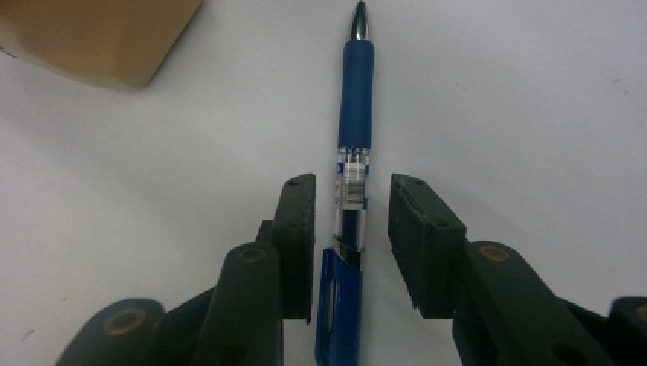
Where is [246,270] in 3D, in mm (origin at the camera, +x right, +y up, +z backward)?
(-15, -17, -65)

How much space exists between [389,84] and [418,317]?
9.0cm

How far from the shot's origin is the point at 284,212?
0.261ft

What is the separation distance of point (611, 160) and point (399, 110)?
0.082 m

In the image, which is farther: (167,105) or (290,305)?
(167,105)

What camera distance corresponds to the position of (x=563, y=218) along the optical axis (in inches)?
4.91

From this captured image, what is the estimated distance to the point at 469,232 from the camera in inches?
4.94

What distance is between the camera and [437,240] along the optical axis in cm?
7.3

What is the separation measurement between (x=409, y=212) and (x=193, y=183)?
0.084 metres

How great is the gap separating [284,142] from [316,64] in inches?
1.26

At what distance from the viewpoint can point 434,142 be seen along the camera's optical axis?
12.5 cm

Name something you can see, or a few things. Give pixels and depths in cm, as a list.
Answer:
- blue pen [357, 92]: 11.7 cm

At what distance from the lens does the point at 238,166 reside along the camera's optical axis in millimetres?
127

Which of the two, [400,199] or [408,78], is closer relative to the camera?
[400,199]

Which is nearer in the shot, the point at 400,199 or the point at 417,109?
the point at 400,199

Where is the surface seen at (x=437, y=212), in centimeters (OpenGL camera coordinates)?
(2.7, -0.7, -7.9)

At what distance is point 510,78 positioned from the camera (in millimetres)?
125

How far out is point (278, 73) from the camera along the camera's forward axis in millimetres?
126
